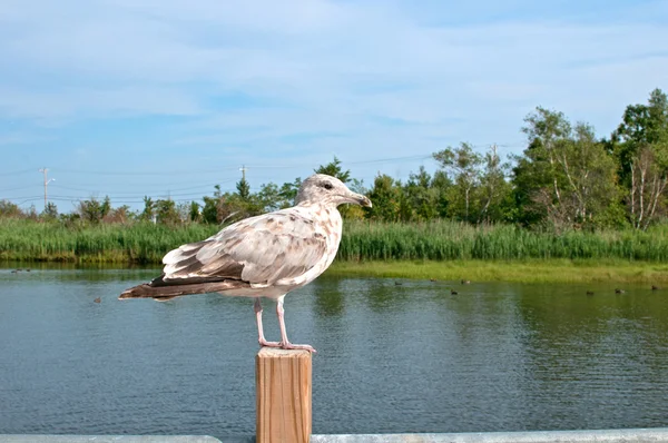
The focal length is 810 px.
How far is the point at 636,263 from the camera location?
23906mm

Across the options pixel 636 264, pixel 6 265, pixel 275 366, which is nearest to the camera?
pixel 275 366

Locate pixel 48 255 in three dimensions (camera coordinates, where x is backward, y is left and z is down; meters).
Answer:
(-30.67, 10.82, 1.29)

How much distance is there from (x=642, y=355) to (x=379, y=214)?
902 inches

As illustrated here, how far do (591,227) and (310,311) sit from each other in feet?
55.6

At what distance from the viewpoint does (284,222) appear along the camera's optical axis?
352 cm

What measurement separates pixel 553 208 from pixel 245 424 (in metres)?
26.6

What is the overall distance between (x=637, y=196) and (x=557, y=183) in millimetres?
4378

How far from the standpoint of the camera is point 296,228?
3506 mm

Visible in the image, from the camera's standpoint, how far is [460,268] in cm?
2383

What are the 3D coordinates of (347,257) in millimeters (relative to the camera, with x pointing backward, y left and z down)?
(-26031, -448, 1164)

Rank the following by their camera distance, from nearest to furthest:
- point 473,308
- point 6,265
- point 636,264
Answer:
point 473,308 → point 636,264 → point 6,265

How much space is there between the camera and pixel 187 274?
10.3 feet

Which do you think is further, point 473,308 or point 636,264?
point 636,264

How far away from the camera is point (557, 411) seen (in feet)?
29.1

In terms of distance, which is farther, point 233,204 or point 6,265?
point 233,204

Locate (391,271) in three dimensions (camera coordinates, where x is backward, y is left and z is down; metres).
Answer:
(-24.09, -1.71, 1.47)

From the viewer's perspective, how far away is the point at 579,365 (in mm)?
11148

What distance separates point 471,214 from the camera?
4012 cm

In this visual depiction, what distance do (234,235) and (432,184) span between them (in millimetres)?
46075

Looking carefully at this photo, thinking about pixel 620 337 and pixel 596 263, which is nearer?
pixel 620 337

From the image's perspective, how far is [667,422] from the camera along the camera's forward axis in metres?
8.31

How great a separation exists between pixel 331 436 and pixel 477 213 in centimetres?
3834
